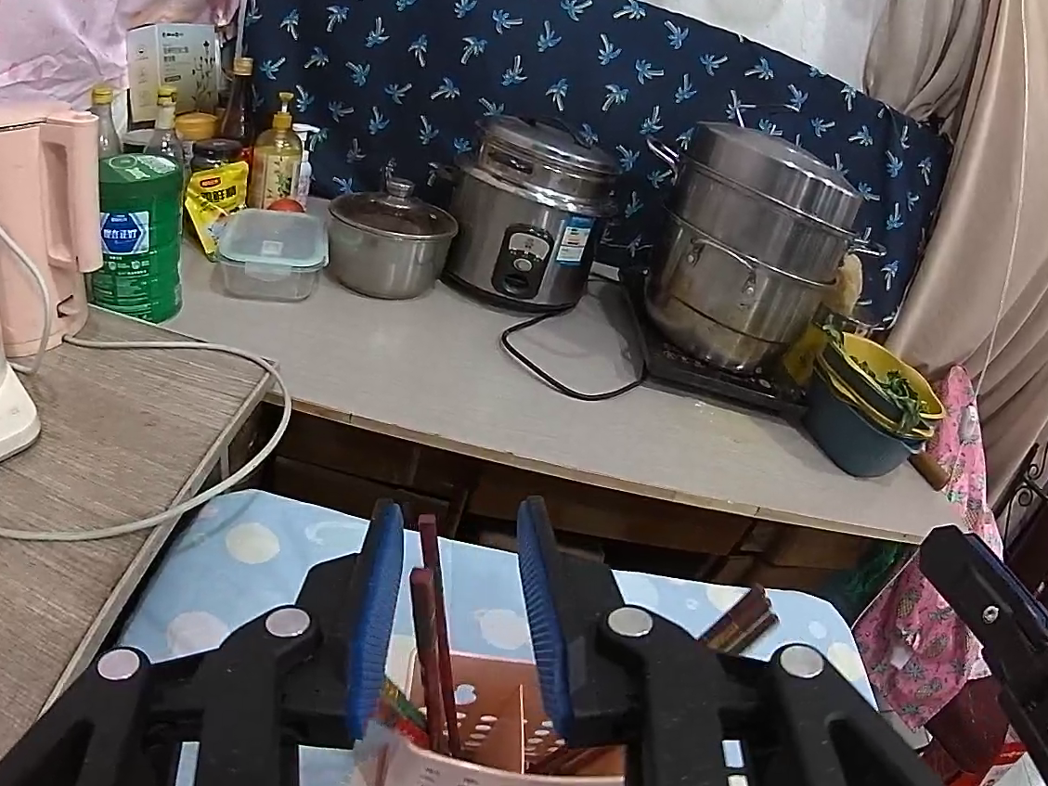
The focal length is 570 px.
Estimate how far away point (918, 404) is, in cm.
60.5
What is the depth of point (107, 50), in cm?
64.2
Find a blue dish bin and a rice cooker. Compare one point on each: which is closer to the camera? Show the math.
Blue dish bin: at (861, 451), depth ≈ 66.0 cm
Rice cooker: at (531, 204), depth ≈ 76.2 cm
Depths: 66.0 < 76.2
Closer: blue dish bin
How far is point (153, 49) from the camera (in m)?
0.721
